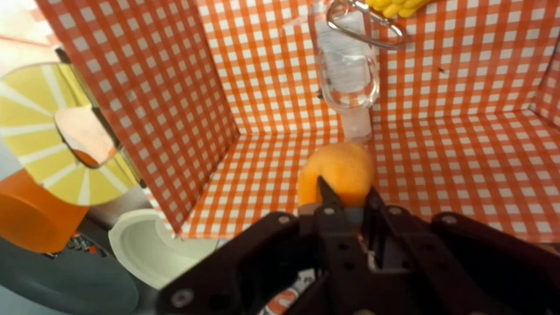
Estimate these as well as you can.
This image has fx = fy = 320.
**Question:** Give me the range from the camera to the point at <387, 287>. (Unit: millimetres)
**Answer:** 87 millimetres

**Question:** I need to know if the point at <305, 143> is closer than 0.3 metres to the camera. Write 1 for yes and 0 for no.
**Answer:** 1

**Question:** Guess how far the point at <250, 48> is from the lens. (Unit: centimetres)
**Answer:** 22.8 centimetres

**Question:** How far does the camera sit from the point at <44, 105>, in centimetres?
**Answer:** 15.0 centimetres

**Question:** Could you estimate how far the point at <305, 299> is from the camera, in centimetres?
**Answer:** 8.6 centimetres

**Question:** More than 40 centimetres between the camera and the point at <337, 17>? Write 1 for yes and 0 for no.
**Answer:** 0

